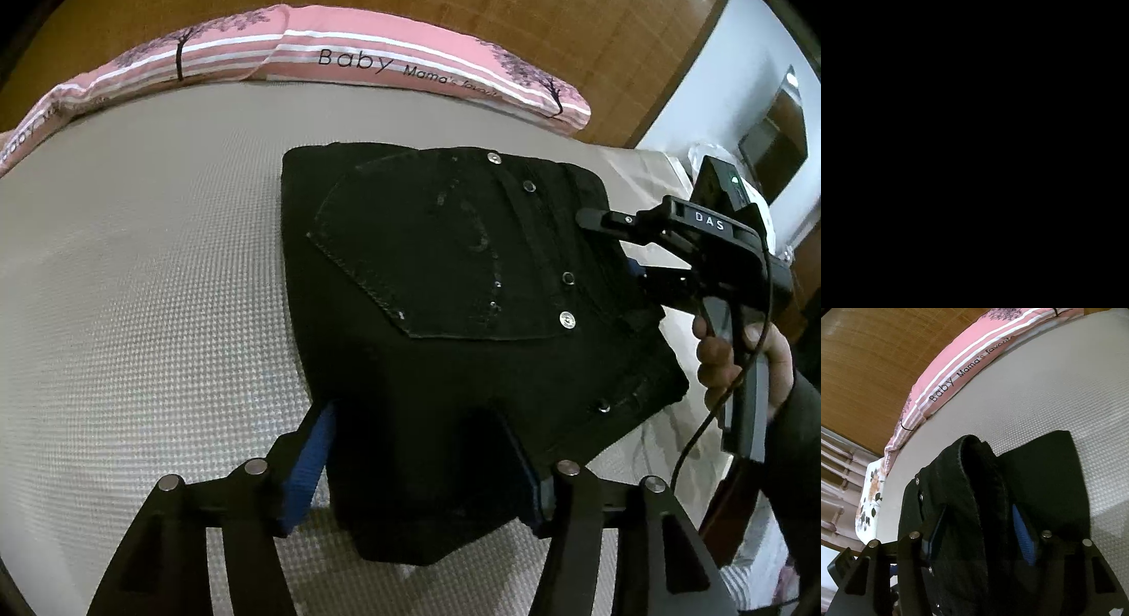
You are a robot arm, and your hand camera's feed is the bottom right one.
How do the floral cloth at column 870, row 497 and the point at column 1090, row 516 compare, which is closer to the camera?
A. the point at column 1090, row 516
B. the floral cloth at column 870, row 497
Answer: A
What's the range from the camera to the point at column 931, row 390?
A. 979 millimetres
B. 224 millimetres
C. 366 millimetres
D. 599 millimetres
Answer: C
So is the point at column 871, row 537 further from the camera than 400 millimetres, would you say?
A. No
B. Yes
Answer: B
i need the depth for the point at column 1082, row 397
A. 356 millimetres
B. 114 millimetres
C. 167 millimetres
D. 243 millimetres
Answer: B
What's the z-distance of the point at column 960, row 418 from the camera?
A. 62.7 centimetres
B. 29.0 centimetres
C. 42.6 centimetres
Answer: B
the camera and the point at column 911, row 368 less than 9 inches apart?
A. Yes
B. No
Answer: B
